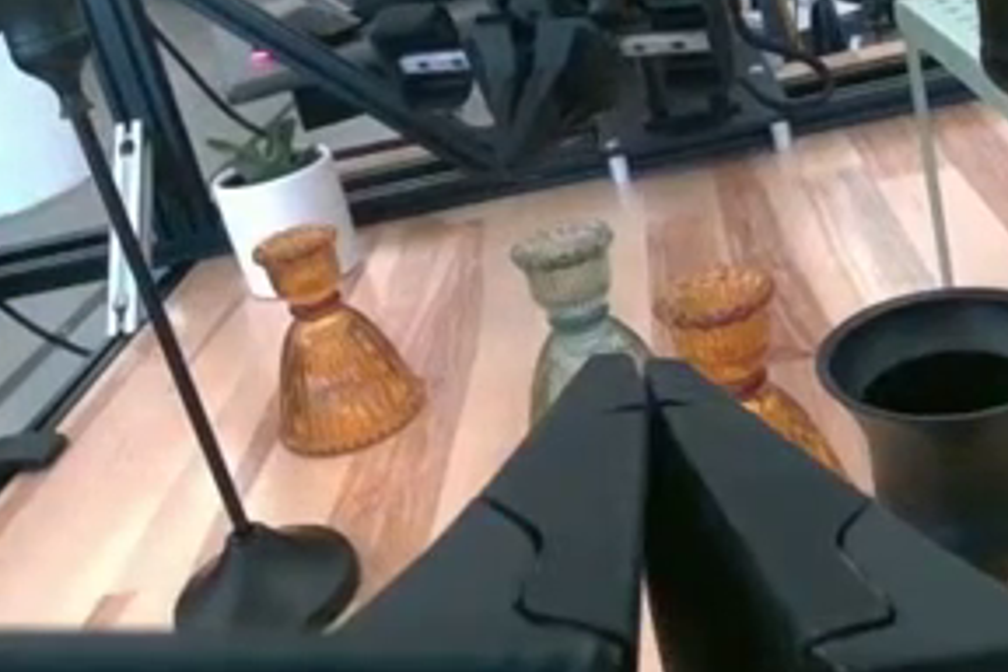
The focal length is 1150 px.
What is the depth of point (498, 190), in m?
0.757
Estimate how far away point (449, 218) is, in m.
0.745
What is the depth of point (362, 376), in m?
0.502
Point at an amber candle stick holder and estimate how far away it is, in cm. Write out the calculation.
Location: (348, 390)
Endpoints: (324, 227), (358, 444)
Apparent span = sqrt((358 - 324)^2 + (444 - 227)^2) = 220 px
True span: about 9.5 cm
Depth = focal length * true span / apparent span = 1150 * 9.5 / 220 = 49.7 cm
